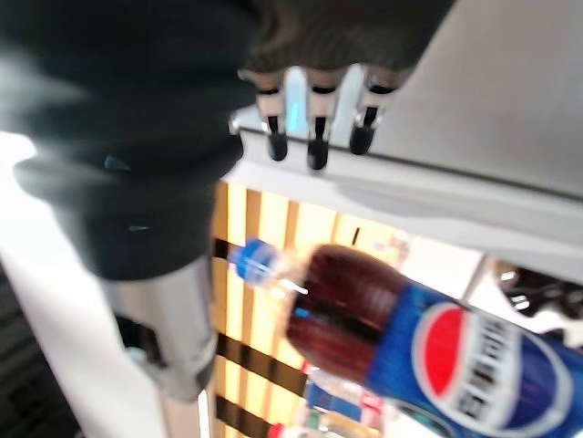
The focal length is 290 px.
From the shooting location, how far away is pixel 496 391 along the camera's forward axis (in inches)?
3.77

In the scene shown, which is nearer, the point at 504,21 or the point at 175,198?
the point at 175,198

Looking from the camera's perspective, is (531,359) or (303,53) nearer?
(303,53)

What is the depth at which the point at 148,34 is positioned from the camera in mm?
40

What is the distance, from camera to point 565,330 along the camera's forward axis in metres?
0.150

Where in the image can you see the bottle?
[437, 346]

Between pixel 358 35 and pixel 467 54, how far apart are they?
0.469 ft

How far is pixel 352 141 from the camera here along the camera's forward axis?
150 mm

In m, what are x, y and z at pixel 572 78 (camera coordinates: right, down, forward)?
(0.153, -0.080, 0.146)

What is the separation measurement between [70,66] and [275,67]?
0.159 feet

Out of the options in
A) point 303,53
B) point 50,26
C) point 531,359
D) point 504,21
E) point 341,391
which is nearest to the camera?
point 50,26

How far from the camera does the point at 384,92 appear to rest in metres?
0.110

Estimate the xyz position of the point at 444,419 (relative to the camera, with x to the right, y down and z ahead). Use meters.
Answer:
(0.059, 0.066, 0.102)

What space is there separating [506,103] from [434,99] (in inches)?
1.47

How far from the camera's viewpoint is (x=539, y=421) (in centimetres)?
9.3

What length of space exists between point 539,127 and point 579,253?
7.2 cm

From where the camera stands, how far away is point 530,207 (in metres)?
0.156

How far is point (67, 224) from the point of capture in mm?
55
